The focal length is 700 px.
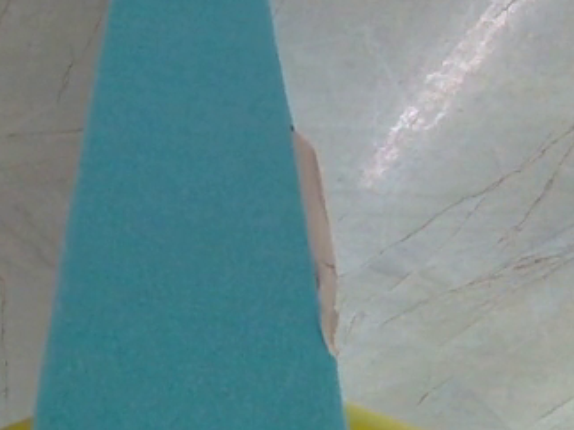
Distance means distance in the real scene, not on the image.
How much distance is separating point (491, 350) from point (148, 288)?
0.531 ft

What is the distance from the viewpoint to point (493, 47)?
0.14 metres

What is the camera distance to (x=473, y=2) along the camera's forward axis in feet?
0.45

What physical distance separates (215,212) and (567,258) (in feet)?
0.43

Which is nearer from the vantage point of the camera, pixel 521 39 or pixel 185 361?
pixel 185 361

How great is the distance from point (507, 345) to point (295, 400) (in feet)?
0.52

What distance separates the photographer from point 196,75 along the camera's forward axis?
100 millimetres

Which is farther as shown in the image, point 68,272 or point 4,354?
point 4,354

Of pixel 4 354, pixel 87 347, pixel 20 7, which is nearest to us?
pixel 87 347

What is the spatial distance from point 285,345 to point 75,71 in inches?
3.77

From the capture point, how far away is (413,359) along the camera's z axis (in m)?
0.22

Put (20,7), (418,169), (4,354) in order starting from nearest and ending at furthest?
(20,7)
(418,169)
(4,354)

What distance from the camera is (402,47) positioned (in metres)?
0.14

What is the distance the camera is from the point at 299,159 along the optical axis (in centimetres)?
9.4

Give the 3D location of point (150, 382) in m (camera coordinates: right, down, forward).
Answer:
(-0.013, 0.016, 0.064)

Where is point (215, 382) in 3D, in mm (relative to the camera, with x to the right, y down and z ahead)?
(-7, 16, 66)

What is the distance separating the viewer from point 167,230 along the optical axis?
0.254 feet

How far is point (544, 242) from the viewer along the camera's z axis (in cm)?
18.2

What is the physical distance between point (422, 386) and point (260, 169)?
0.16m

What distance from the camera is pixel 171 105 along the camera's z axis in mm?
94

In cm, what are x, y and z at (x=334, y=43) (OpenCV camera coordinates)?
(0.9, -3.4, 14.1)

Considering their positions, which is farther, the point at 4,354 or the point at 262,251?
the point at 4,354
